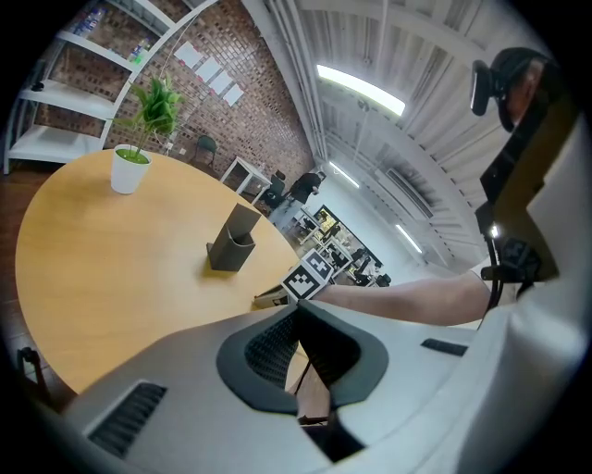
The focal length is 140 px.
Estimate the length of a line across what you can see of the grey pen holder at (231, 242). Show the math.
Physical span ≈ 8.3 cm
Opposite edges: (220, 231), (251, 251)
Span in the image = √((251 - 220)² + (251 - 231)²) = 37 px
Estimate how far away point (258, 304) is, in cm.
30.4
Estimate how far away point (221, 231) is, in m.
0.291
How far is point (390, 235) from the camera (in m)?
3.815
